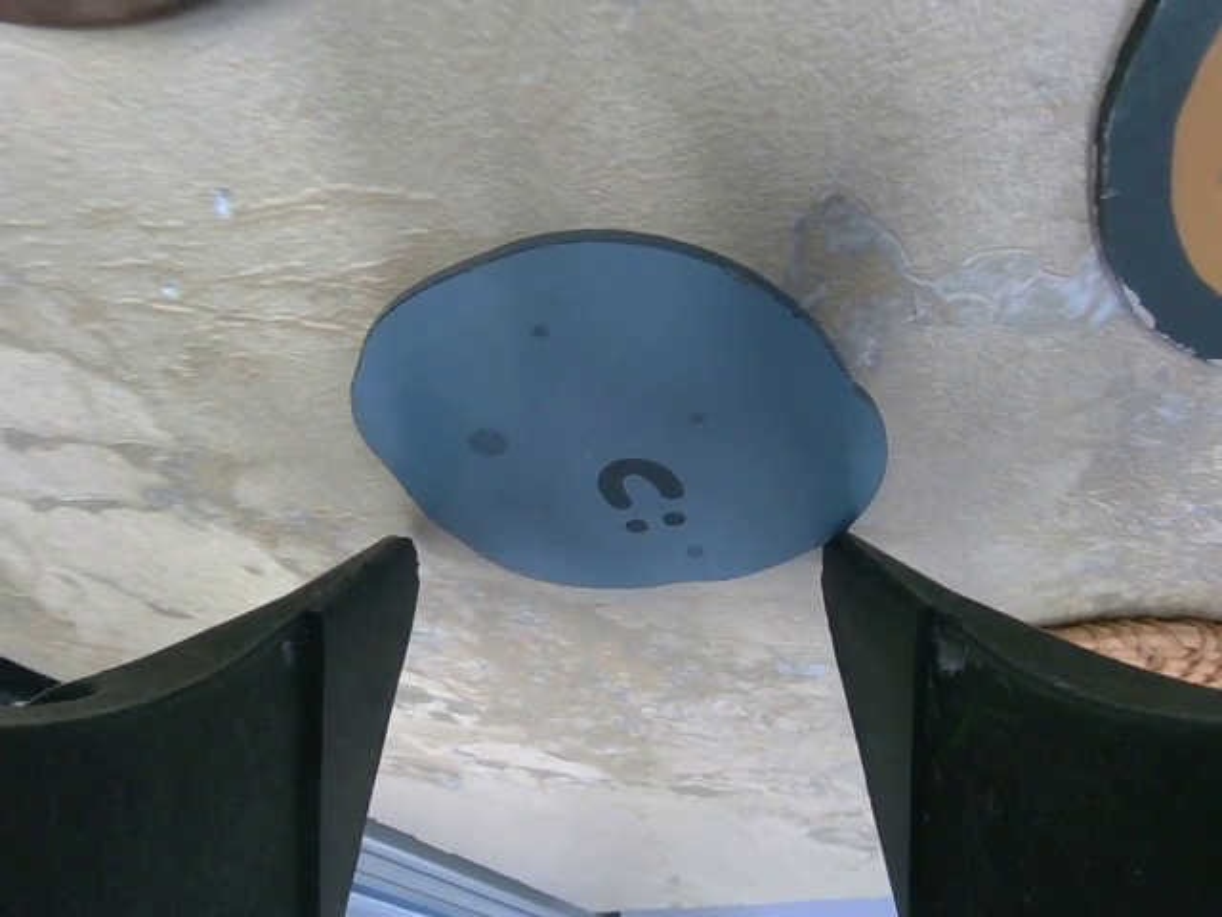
> Is the breadth of the smooth blue-grey coaster at pixel <608, 409> smaller than 60 mm?
no
> What distance separates the woven coaster at pixel <1180, 648> from the camera?
160 mm
> From the camera, how far is the smooth blue-grey coaster at pixel <608, 409>?
120 mm
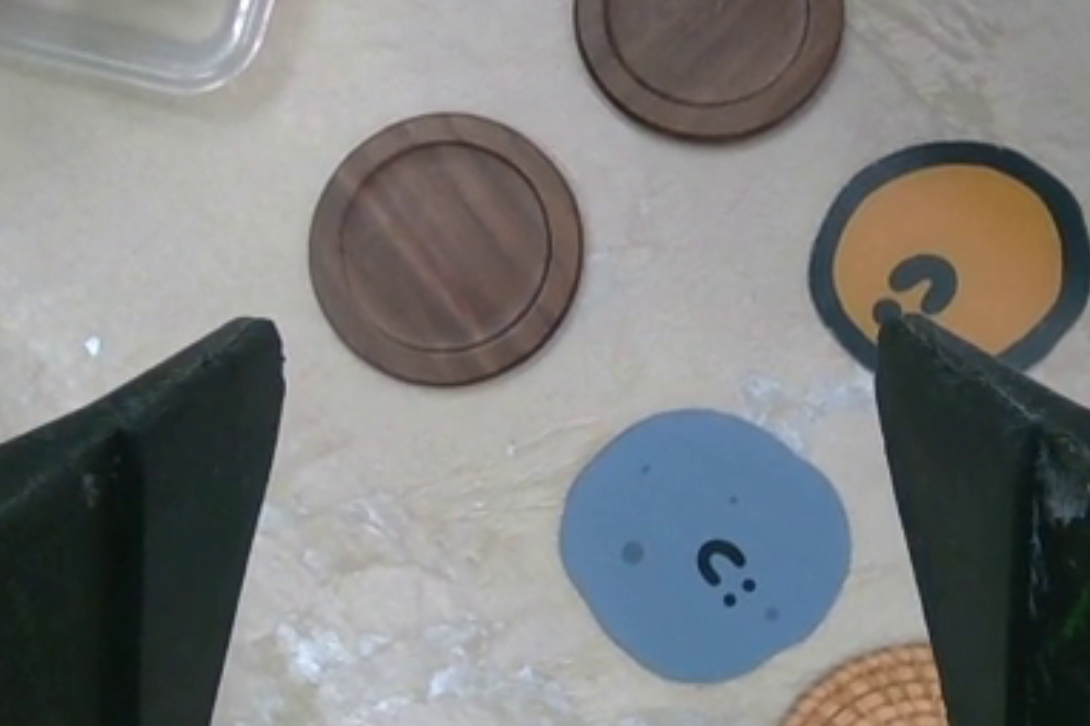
> Is the breadth of the blue-grey coaster at pixel <702, 538> smaller than 200 mm?
yes
> What distance separates the blue-grey coaster at pixel <702, 538> from the camera?
357 mm
